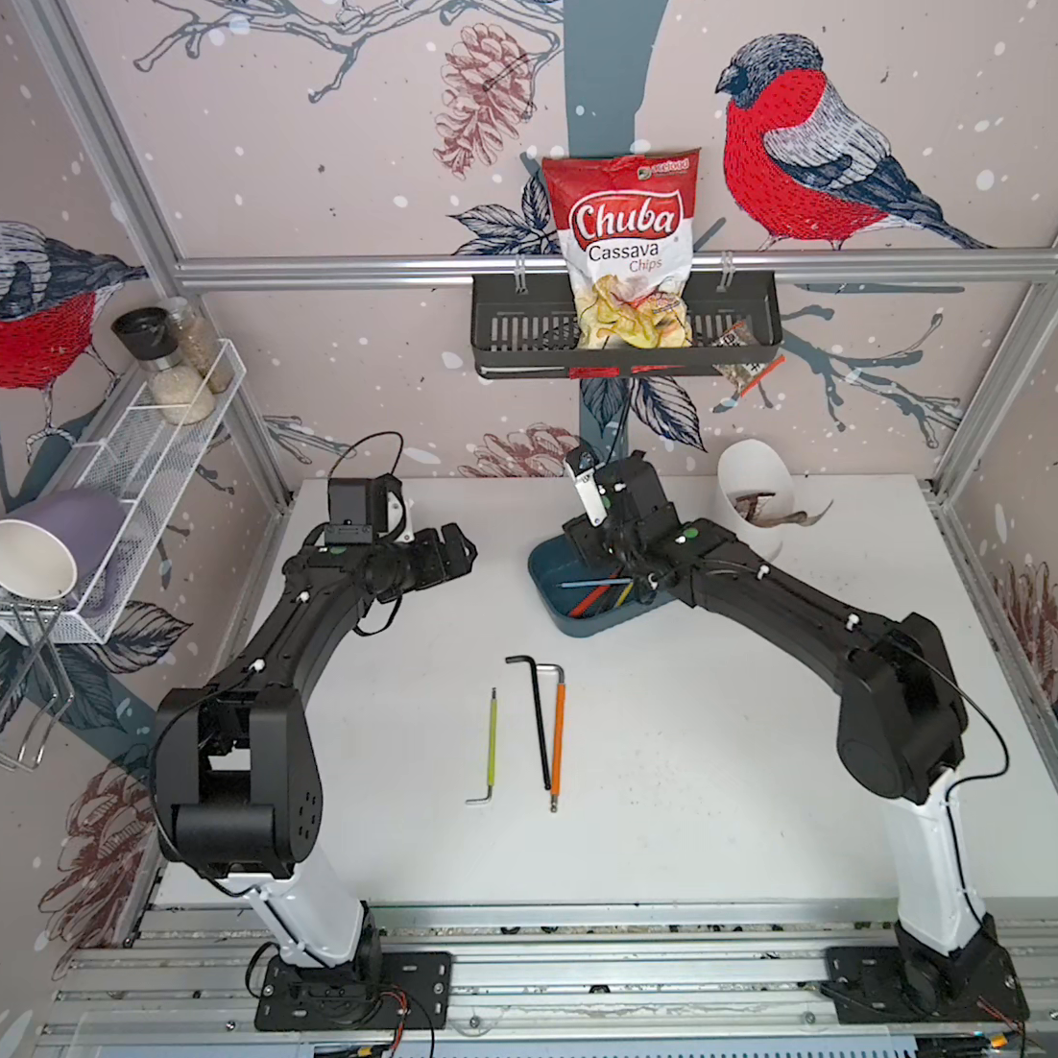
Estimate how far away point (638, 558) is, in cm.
71.2
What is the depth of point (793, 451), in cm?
123.1
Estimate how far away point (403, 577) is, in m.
0.799
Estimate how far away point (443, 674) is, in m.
0.998
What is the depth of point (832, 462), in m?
1.255
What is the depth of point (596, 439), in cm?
121.8
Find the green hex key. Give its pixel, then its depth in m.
(494, 709), 0.964 m
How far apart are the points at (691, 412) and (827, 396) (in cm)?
22.7
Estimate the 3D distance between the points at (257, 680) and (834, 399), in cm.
100.9
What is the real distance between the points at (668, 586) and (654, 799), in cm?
34.1
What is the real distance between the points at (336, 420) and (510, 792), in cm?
68.4
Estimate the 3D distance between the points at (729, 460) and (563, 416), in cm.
30.2
